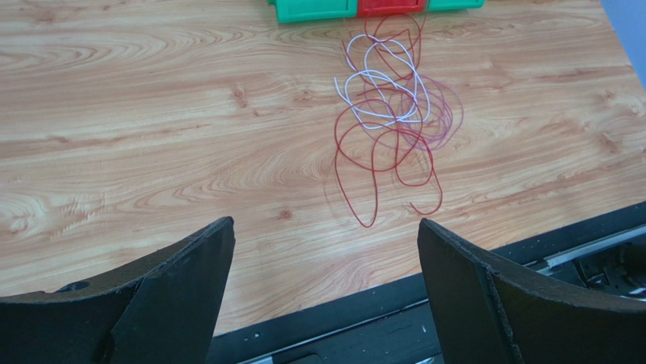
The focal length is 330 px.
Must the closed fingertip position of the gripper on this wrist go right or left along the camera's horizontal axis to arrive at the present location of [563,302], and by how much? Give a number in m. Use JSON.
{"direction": "right", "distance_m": 0.044}

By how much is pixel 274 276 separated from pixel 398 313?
0.540 ft

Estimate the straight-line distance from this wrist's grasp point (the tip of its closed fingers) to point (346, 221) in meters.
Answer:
0.284

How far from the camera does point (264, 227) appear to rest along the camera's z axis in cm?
40.4

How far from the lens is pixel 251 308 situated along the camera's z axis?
14.82 inches

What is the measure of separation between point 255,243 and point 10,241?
251 mm

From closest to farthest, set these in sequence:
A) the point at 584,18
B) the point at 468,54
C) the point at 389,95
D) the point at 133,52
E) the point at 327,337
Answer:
the point at 327,337 → the point at 133,52 → the point at 389,95 → the point at 468,54 → the point at 584,18

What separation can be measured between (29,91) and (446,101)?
559 millimetres

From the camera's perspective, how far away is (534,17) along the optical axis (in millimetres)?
624

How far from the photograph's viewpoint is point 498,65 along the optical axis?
56.9cm

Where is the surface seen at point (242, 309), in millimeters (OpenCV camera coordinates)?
(-99, 142, 374)

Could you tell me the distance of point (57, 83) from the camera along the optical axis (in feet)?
1.281

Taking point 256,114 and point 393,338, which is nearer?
point 393,338

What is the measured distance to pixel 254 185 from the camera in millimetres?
414

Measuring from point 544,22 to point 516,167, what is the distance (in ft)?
1.080

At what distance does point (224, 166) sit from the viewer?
1.349 ft

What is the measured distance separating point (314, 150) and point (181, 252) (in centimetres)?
35.4

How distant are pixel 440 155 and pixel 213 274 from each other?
43.4 centimetres

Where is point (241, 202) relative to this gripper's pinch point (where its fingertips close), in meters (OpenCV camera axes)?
(-0.106, 0.003, 0.256)

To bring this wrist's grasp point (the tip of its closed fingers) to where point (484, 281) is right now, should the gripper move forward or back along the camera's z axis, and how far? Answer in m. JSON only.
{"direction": "back", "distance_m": 0.064}

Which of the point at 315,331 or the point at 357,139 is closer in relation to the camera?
the point at 315,331

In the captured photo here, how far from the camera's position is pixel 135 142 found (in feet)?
1.292

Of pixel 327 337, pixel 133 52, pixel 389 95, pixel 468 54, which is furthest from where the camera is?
pixel 468 54

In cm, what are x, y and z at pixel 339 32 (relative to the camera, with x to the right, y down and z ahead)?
(1.7, -23.6, 50.6)

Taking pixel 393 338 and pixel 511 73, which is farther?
pixel 511 73

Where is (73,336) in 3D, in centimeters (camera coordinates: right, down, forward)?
(-4.3, 2.6, 5.5)

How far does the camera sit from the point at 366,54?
1.643 feet
